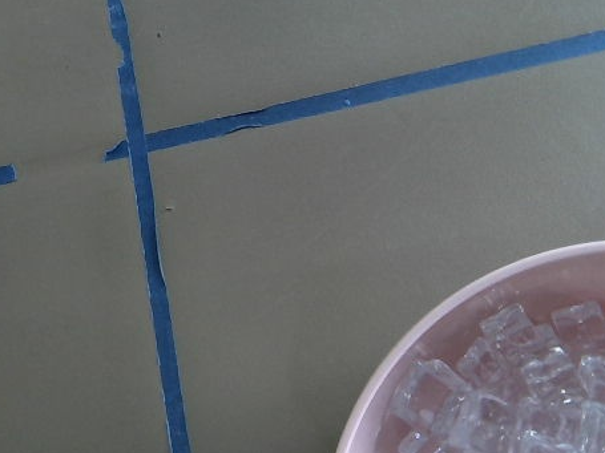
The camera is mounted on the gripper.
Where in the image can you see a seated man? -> Seated man not found.
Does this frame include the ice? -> Yes.
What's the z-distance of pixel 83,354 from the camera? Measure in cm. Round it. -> 32
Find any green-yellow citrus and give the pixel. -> Not in view.
